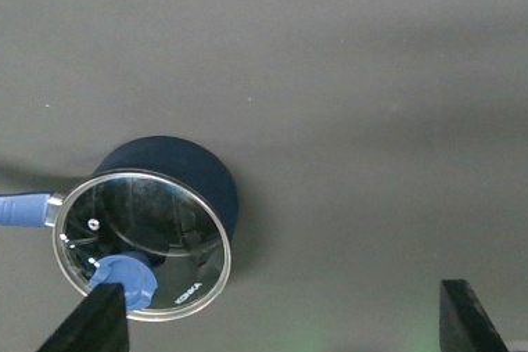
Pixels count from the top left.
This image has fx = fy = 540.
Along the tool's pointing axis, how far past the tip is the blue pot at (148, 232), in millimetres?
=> 349 millimetres
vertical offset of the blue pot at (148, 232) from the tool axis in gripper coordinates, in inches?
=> 3.3 inches down
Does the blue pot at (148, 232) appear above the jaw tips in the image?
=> yes
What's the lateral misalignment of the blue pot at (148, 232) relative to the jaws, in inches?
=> 6.1 inches to the left
